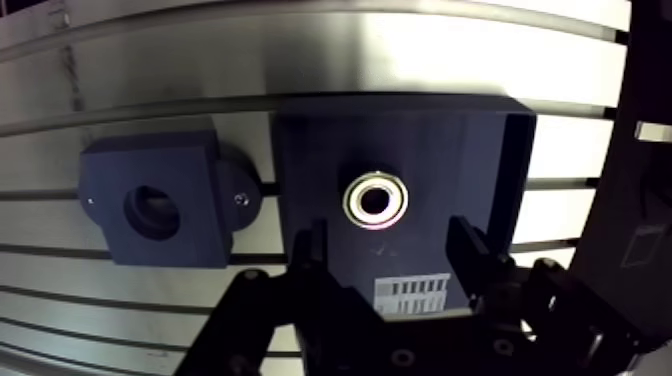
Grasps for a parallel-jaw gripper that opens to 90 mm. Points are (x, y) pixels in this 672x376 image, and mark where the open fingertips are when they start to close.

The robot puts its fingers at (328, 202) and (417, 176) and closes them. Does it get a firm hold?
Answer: Yes

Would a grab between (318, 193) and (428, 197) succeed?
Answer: Yes

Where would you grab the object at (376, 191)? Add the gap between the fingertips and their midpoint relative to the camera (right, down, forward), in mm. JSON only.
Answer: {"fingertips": [[324, 208], [424, 182]], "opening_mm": 56, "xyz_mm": [29, 2, 206]}

